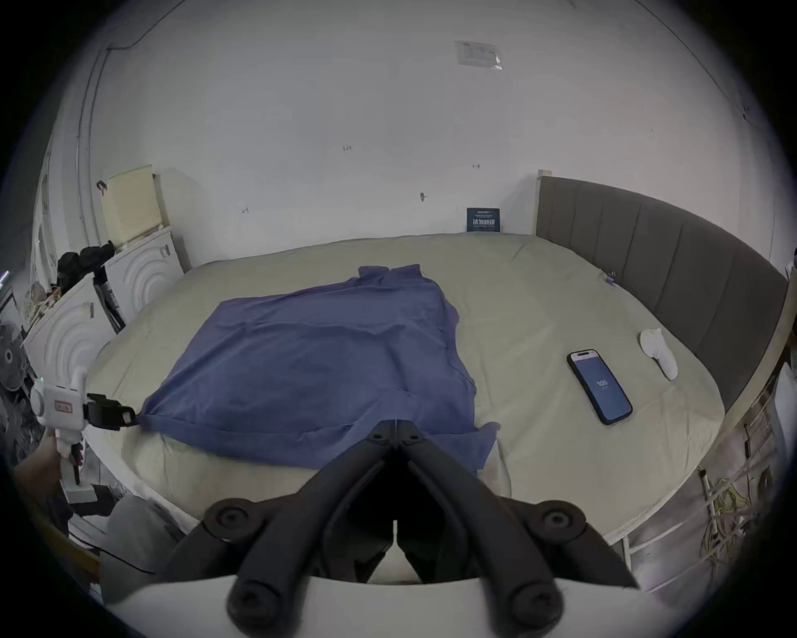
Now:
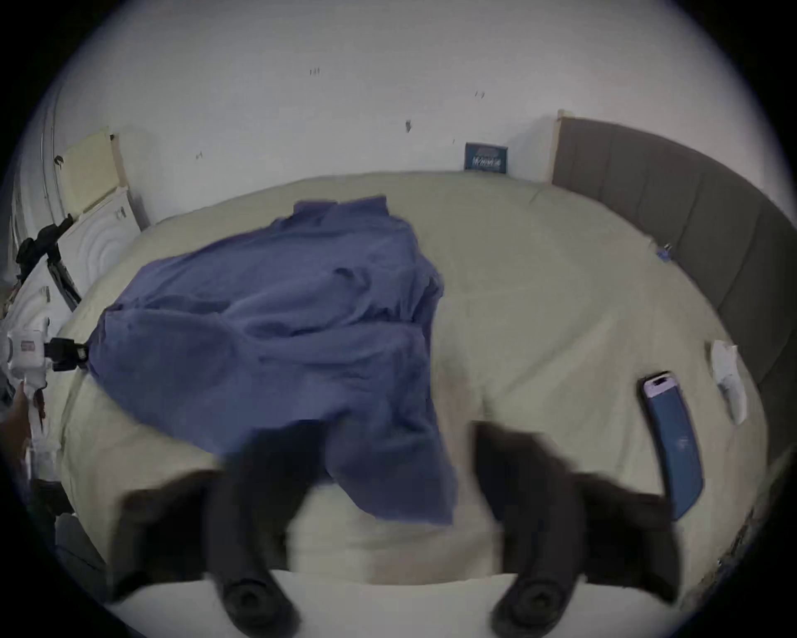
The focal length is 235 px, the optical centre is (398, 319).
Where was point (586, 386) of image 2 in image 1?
[532, 357]
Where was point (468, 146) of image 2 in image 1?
[469, 210]
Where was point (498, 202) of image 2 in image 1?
[491, 261]
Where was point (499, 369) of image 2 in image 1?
[487, 350]
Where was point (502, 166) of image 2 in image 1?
[496, 224]
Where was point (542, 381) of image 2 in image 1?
[508, 354]
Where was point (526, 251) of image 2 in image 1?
[505, 295]
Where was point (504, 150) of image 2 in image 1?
[497, 210]
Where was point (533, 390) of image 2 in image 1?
[504, 358]
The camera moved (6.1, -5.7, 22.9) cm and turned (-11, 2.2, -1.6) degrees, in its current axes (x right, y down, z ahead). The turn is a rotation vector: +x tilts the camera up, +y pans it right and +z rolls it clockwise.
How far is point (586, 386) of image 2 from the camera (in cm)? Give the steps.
In image 1: (532, 357)
Lens distortion: too large to triangulate
Depth by eye ~ 15.3 cm
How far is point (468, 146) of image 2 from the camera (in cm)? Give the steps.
In image 1: (469, 210)
Lens distortion: too large to triangulate
Depth by eye ~ 74.0 cm
